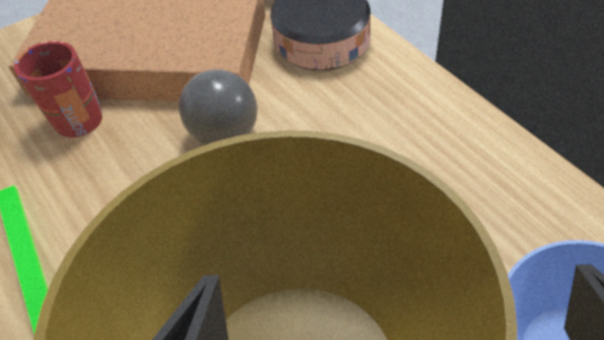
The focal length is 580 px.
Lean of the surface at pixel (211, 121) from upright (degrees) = 26
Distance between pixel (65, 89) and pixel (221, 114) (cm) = 12
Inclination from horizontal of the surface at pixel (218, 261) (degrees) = 57
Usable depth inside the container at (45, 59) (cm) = 6
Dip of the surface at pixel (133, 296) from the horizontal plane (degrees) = 66
